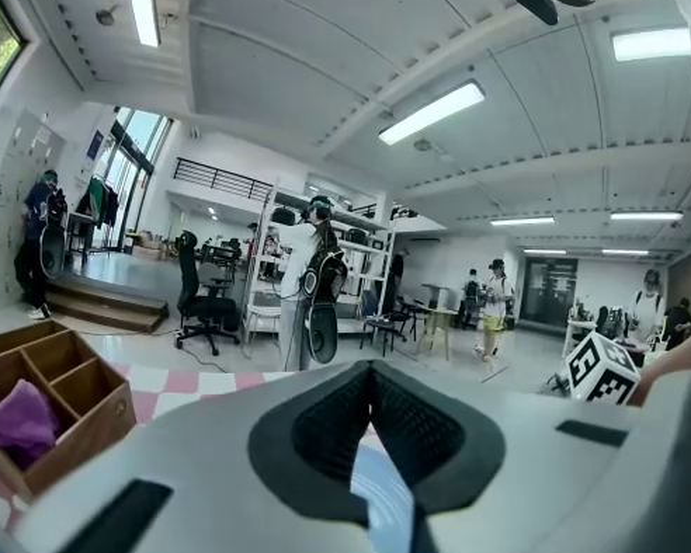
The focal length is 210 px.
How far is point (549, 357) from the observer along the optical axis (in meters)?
2.950

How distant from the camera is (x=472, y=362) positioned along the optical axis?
111.71 inches

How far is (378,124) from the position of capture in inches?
87.34

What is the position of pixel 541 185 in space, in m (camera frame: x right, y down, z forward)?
(3.074, -1.392, 2.340)

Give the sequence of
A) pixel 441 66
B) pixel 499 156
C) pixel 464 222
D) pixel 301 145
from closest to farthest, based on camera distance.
pixel 441 66, pixel 499 156, pixel 301 145, pixel 464 222

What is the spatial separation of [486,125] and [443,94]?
3.112ft

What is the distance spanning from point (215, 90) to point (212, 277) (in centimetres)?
235.6

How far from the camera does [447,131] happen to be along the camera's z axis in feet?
6.627

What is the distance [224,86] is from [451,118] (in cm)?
272.0

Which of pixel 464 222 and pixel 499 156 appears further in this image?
pixel 464 222

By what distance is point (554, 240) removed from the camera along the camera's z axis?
4073mm

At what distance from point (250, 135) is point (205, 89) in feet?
2.919

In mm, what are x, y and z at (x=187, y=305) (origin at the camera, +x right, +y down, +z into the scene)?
(-1585, 311, 1905)

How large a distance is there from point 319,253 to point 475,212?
428.5cm

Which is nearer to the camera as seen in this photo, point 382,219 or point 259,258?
point 259,258

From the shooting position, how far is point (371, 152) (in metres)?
2.906

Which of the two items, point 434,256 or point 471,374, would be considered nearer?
point 471,374

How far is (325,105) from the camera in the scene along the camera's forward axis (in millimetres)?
2069

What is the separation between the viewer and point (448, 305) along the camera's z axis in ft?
16.187

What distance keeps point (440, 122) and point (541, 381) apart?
3673mm

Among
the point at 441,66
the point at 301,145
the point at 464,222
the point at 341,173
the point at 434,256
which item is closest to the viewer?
the point at 441,66

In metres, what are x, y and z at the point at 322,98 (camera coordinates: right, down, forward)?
(-0.314, -2.007, 1.947)

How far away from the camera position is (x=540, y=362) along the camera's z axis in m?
2.738
